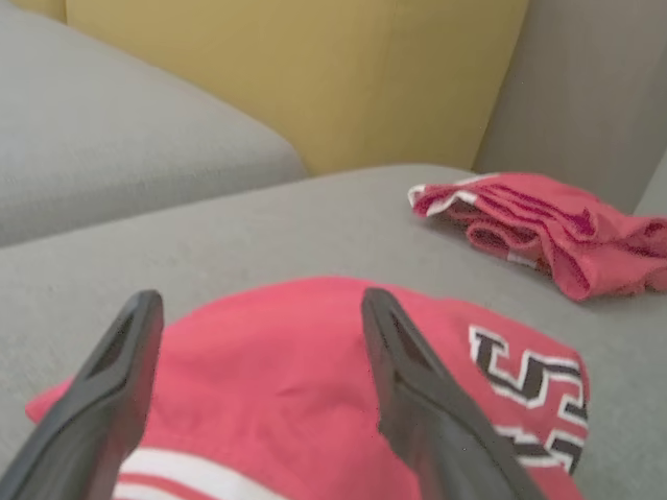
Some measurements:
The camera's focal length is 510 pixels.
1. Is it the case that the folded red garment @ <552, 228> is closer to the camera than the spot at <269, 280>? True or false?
False.
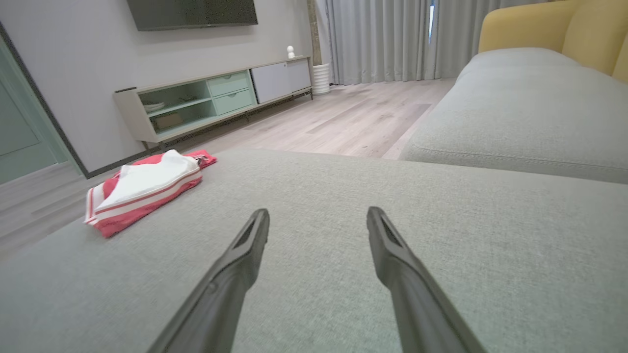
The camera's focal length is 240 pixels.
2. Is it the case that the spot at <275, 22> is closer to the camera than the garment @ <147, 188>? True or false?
False.
